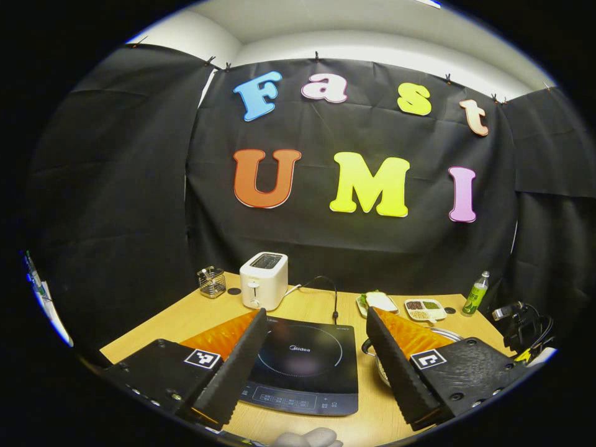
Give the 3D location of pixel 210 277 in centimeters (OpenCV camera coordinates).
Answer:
(-33.2, 22.3, 66.8)

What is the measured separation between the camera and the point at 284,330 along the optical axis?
476 millimetres

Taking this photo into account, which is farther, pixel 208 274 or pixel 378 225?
pixel 378 225

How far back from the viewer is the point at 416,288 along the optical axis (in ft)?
2.67

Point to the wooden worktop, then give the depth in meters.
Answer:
(311, 308), 0.673 meters

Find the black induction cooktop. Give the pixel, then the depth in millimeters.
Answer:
(305,369), 326 millimeters

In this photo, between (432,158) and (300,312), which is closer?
(300,312)

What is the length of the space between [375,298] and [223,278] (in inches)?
23.86

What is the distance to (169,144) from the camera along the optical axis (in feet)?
2.52

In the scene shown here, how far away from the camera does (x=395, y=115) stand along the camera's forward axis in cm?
78.2

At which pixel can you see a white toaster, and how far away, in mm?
[263, 280], 605 mm

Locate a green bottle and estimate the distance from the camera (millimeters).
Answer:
(475, 293), 444 millimeters

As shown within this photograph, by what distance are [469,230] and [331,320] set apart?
2.699ft

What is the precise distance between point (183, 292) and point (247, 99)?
1.26 m

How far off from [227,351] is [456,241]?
1039 millimetres

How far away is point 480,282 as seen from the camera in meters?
0.45

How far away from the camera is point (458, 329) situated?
1.292ft

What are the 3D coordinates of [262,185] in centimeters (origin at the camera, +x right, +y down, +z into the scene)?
(-17.4, -20.3, 92.5)

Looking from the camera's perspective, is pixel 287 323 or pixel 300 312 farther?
pixel 300 312

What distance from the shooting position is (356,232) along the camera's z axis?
87.1cm

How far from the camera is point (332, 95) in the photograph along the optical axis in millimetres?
827
